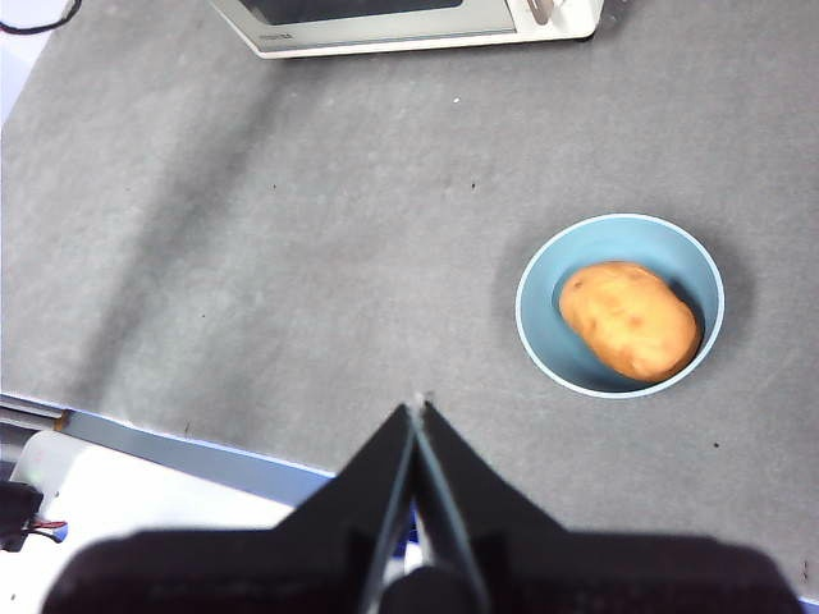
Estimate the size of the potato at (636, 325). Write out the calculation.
Physical size ≈ 8.5 cm
Edge pixels: (581, 270), (680, 369)
Size in pixels = sqrt((680 - 581)^2 + (369 - 270)^2) = 140 px
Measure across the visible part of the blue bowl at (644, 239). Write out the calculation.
Physical size ≈ 12.0 cm
Edge pixels: (516, 306), (723, 306)
Size in pixels = 723 - 516 = 207 px
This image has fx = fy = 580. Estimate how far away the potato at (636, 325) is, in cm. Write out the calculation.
Distance = focal length * physical size / size in pixels = 580 * 8.5 / 140 = 35.2 cm
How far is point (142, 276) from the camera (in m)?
0.609
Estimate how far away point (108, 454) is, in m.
0.545
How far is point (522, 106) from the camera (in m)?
0.503
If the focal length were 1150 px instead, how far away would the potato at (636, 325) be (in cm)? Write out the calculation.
Distance = focal length * physical size / size in pixels = 1150 * 8.5 / 140 = 69.8 cm
